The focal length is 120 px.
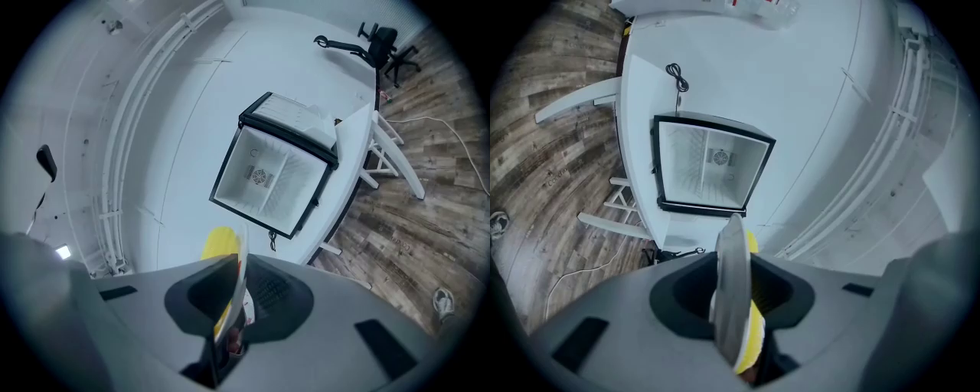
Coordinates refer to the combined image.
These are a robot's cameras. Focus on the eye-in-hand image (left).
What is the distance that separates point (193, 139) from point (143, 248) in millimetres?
2235

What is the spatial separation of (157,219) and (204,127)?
146.7 cm

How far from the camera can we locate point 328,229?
0.385 meters

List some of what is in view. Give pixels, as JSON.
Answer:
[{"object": "corn", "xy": [219, 243]}]

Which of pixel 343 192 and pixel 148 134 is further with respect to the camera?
pixel 148 134

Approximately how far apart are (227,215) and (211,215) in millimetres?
201

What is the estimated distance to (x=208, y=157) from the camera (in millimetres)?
1209

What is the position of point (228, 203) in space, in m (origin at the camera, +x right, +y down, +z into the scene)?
(-0.068, 0.035, 0.560)

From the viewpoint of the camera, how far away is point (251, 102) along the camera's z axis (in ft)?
3.351

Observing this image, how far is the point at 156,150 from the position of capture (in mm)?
1340

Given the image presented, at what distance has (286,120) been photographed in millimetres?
463

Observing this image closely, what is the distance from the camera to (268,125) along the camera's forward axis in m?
0.425

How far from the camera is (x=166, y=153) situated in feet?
4.307

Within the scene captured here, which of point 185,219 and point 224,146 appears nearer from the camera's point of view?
point 224,146

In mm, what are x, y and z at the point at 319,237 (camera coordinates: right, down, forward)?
(298, 158, 385)

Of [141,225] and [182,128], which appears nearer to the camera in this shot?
[182,128]

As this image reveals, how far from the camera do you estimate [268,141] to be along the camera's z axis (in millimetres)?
522

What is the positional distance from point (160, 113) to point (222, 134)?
1.092 m
